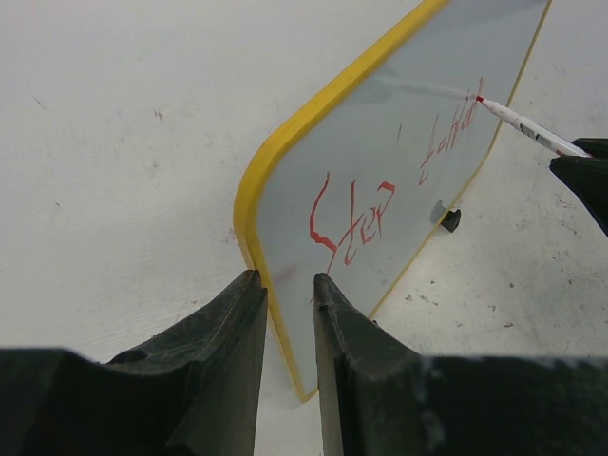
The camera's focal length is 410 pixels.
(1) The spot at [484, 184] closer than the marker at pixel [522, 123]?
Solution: no
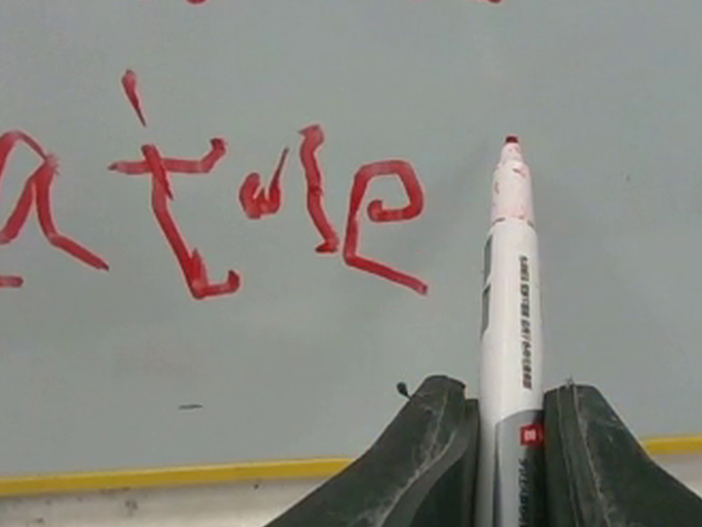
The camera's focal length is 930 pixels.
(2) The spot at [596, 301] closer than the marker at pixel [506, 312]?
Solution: no
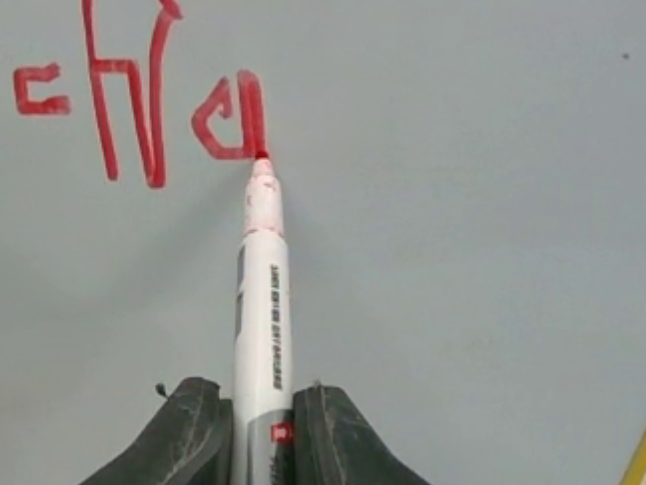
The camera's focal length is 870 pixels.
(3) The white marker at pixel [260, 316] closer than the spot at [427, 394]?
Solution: yes
